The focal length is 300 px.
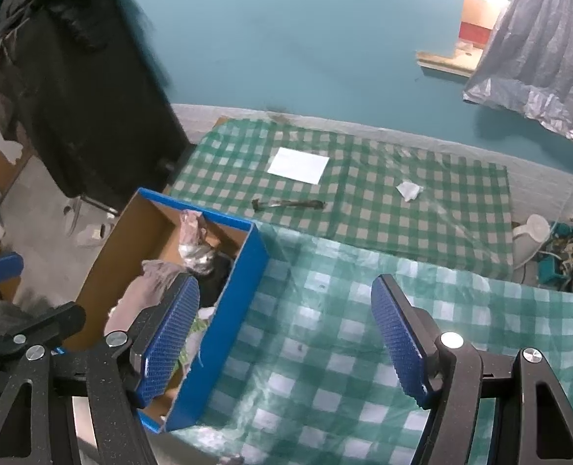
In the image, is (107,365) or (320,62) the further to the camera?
(320,62)

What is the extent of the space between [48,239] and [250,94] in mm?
1605

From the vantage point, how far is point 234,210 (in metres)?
0.970

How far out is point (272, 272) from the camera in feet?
1.589

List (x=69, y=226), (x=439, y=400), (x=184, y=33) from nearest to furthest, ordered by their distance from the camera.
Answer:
(x=439, y=400), (x=184, y=33), (x=69, y=226)

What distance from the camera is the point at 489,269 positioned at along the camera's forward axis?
72.8 cm

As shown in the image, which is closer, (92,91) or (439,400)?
(439,400)

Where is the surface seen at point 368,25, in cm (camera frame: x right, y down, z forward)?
(22.3, -54.8, 64.8)

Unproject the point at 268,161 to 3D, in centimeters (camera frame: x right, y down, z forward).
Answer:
(-6.6, -25.2, 105.6)

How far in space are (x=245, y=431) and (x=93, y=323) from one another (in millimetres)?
300

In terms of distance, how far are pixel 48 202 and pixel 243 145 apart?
5.449ft

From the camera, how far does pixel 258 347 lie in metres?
0.431

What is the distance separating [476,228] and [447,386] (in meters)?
0.913

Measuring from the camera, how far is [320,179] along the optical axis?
972 millimetres

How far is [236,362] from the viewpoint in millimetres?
423

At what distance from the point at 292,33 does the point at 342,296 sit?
0.749 m

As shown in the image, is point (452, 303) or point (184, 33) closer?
point (452, 303)

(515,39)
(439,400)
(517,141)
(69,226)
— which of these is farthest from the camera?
(69,226)

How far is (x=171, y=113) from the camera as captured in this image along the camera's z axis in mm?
1251

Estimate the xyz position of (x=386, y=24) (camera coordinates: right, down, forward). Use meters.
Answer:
(0.266, -0.538, 0.625)

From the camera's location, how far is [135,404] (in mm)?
68

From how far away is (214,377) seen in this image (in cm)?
39.8

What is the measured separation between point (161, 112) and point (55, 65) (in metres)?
0.582
